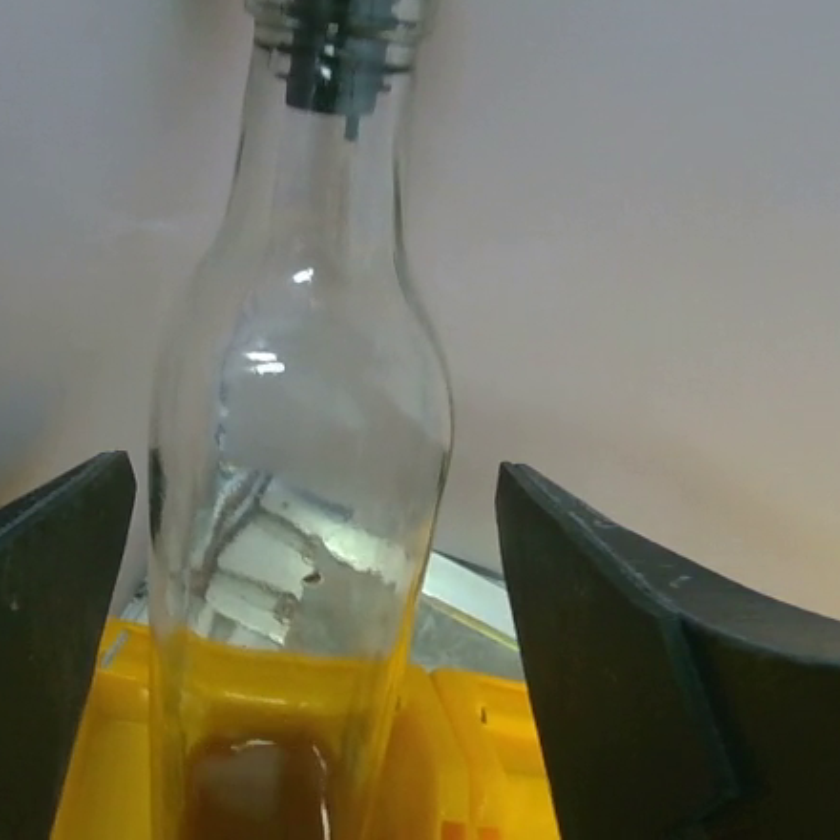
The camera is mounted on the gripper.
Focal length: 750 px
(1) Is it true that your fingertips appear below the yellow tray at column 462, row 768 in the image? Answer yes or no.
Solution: no
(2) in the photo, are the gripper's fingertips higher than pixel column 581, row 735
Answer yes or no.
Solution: yes
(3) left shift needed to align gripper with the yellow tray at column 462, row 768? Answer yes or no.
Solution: no
